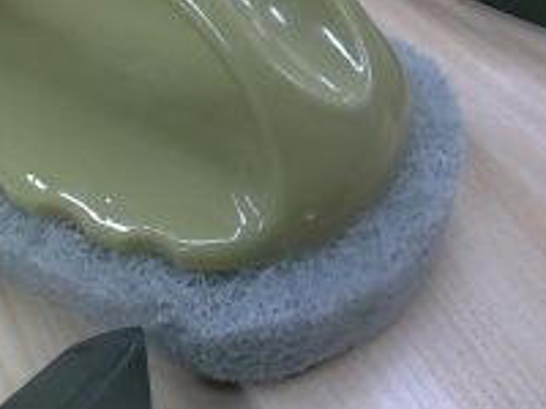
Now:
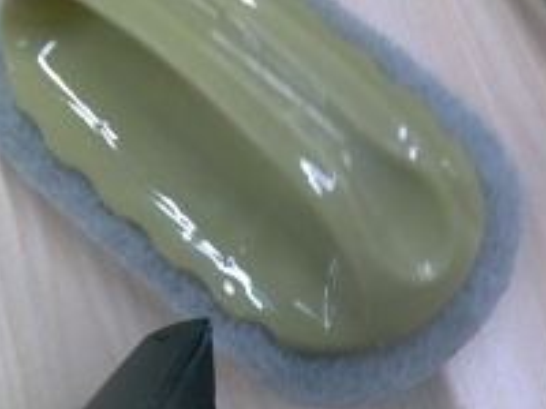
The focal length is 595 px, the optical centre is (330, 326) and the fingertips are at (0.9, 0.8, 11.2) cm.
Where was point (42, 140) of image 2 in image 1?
out of view
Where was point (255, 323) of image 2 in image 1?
[146, 252]
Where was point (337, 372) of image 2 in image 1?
[263, 283]
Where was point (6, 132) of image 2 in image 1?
out of view
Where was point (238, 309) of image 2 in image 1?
[120, 235]
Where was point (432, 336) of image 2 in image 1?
[384, 224]
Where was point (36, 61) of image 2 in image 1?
out of view
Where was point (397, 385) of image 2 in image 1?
[350, 284]
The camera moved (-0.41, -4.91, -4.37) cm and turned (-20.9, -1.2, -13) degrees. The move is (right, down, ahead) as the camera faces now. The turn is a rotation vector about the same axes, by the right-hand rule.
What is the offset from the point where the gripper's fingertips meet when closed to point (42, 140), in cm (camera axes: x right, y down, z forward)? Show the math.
In image 1: out of view, so can't triangulate
Depth ≈ 13.0 cm
Right of the camera = (x - centre x) · depth / focal length = (42 - 330) · 13.0 / 595 = -6.3 cm
Down from the camera = (y - centre y) · depth / focal length = (140 - 326) · 13.0 / 595 = -4.1 cm
Offset = (right, down, depth) - fingertips = (-6.3, -4.1, 13.0) - (0.9, 0.8, 11.2) = (-7.2, -4.9, 1.8) cm
Between the fingers? no
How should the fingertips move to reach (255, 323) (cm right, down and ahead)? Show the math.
In image 1: (146, 252)
Lens distortion: small
Corrected for the turn = (146, 252) rotated by (20.9, 1.2, 13) degrees = (186, -33)
Disparity in y = -33 - 323 = -356 px
Pixels from centre = -33 - 326 = -359 px
Depth = (focal length · move down - pixels from centre · move ahead) / disparity = (595 · (-4.91) - (-359) · (-4.37)) / (-356) = (-2921.45 - 1568.83) / (-356) = -4490.28 / (-356) = 12.6 cm
Right of the camera = (x - centre x) · depth / focal length = (255 - 330) · 12.6 / 595 = -1.6 cm
Down from the camera = (y - centre y) · depth / focal length = (323 - 326) · 12.6 / 595 = -0.1 cm
Offset = (right, down, depth) - fingertips = (-1.6, -0.1, 12.6) - (0.9, 0.8, 11.2) = (-2.5, -0.9, 1.4) cm
Between the fingers? no
